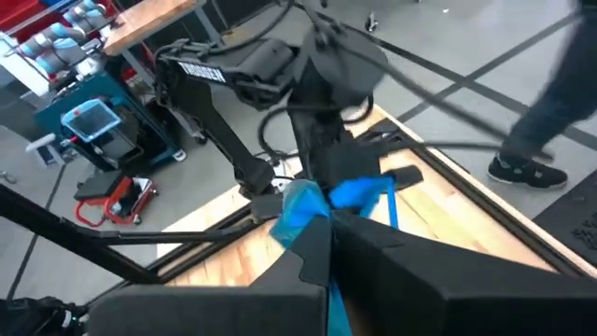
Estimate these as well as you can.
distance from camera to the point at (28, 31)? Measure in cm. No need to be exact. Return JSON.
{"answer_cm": 326}
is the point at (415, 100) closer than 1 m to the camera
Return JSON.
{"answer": false}
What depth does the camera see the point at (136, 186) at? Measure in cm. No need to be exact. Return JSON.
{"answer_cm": 234}
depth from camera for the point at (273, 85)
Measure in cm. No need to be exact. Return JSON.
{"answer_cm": 32}
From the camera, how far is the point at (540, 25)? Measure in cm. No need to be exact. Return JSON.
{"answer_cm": 205}
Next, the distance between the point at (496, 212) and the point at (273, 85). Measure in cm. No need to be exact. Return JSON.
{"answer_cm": 49}
